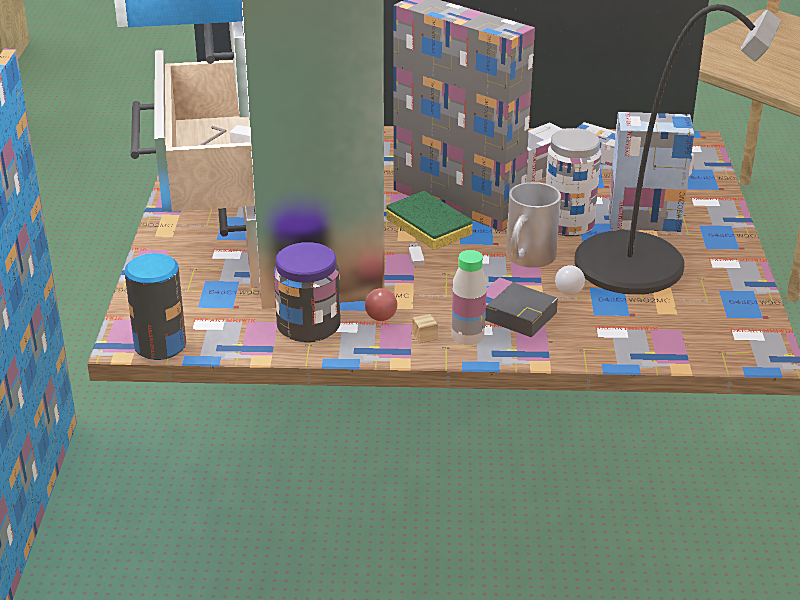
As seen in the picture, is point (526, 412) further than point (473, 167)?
Yes

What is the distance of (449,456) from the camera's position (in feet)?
8.454

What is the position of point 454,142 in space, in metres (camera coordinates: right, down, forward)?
(0.078, -0.227, 1.964)

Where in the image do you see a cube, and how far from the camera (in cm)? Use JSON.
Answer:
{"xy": [425, 328], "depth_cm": 173.8}

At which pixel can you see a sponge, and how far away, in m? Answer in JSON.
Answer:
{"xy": [429, 220], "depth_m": 1.961}

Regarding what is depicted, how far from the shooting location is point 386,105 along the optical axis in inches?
100.49

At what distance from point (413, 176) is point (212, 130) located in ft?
1.026

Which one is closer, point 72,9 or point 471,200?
point 471,200

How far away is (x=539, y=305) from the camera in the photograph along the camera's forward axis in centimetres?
177.7

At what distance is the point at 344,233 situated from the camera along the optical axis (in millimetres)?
1769

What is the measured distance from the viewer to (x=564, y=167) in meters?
1.908

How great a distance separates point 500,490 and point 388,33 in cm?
85.6

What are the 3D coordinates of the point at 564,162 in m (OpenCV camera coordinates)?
(0.229, -0.192, 1.904)

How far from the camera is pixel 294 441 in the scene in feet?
8.571

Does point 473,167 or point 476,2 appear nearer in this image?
point 473,167

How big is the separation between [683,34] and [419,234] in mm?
476

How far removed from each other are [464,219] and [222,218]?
35.0 cm

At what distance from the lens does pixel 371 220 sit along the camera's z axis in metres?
1.764

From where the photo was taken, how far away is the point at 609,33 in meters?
2.461
